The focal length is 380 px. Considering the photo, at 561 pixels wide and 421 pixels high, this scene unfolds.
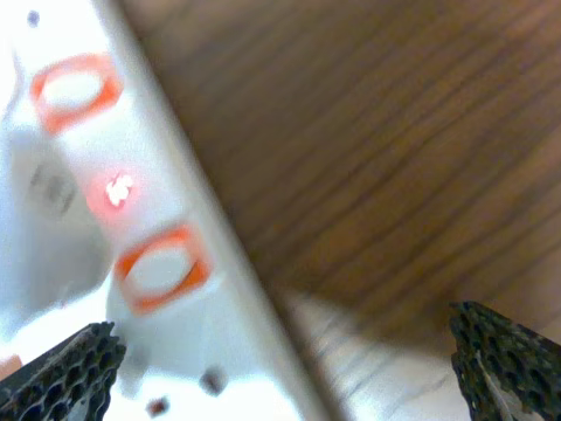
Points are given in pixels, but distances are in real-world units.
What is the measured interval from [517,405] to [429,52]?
0.085 metres

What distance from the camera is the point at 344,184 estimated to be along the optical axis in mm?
108

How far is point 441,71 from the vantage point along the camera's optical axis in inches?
3.96

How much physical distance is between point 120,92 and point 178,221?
39 millimetres

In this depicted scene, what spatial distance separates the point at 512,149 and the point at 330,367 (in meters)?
0.077

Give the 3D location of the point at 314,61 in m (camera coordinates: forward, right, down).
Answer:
(0.108, 0.010, -0.042)

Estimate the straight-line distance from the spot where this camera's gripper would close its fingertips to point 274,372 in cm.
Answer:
0.9

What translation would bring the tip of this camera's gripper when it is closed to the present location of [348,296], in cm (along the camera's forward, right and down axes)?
(1.4, 2.2, -1.0)

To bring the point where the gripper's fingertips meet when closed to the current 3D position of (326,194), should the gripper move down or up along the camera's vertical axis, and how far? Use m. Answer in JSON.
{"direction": "up", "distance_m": 0.039}

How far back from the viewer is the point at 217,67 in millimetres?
115

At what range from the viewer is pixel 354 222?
0.353 feet

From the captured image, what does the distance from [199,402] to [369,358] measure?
4.8 cm

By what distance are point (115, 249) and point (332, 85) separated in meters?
0.073

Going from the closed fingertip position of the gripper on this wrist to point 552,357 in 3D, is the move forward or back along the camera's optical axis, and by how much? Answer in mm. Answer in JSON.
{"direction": "back", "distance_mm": 26}

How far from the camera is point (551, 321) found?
9.8 centimetres

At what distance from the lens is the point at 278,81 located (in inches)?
4.35

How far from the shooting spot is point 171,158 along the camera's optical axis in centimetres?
10.4

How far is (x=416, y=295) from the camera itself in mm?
105

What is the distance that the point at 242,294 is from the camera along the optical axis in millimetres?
103

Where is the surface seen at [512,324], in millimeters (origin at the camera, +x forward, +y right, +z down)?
(84, 51, 25)

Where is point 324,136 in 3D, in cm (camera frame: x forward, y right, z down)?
(10.8, 1.2, -2.1)

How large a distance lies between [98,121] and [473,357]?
4.25 inches
